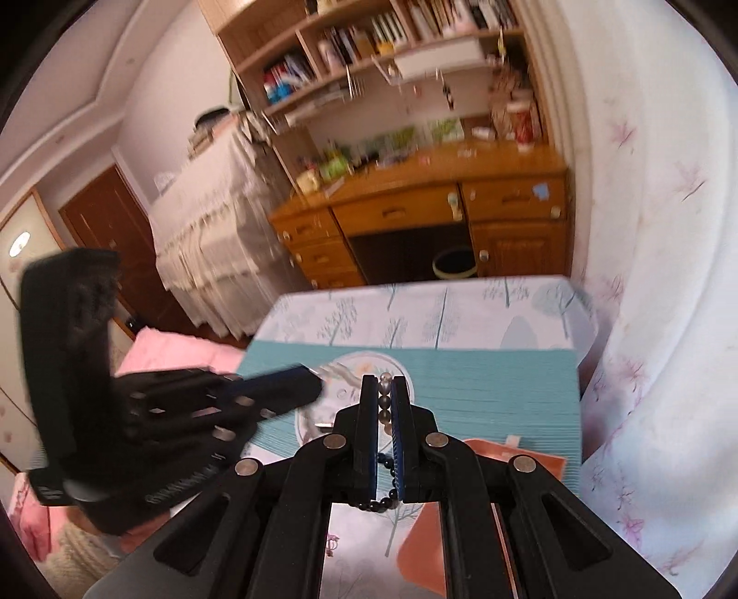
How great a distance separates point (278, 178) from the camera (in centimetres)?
124.6

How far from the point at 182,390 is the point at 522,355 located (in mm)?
407

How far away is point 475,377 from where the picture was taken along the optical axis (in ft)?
1.260

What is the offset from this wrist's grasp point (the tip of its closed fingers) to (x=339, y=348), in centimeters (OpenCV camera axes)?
(-8.0, 2.3, 39.6)

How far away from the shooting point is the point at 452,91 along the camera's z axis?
933 millimetres

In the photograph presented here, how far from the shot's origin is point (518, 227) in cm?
80.4

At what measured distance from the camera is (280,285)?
4.570 ft

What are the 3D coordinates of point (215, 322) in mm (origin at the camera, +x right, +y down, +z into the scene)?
(-1252, 43, 1877)

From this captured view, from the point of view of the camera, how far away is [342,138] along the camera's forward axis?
127.7 centimetres

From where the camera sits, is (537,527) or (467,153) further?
(467,153)

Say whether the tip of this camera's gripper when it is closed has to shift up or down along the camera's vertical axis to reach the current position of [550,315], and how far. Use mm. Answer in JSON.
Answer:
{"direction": "up", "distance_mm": 39}

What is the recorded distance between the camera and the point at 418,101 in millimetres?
1023

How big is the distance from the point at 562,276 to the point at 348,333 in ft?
2.619

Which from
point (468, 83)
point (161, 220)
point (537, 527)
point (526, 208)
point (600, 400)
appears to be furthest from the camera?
point (161, 220)

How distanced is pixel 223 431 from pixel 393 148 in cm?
146.3

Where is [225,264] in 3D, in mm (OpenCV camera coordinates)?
(-848, -287, 1353)

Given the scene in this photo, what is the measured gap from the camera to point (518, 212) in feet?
2.514

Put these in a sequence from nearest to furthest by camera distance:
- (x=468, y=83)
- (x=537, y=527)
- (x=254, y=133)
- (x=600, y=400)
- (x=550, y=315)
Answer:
(x=537, y=527)
(x=550, y=315)
(x=600, y=400)
(x=468, y=83)
(x=254, y=133)

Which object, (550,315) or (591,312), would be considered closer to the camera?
(550,315)

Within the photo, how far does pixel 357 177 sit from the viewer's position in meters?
1.067

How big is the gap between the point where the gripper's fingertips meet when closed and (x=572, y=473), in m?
0.287

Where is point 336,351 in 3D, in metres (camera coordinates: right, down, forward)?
(-0.084, 0.064, 0.523)

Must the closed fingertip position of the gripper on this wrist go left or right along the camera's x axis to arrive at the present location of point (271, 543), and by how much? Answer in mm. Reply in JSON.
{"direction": "left", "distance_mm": 25}

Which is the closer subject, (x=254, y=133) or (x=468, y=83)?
(x=468, y=83)

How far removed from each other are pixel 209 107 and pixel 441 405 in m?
1.788

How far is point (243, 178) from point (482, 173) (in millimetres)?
1082

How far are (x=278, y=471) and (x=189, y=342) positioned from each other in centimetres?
129.1
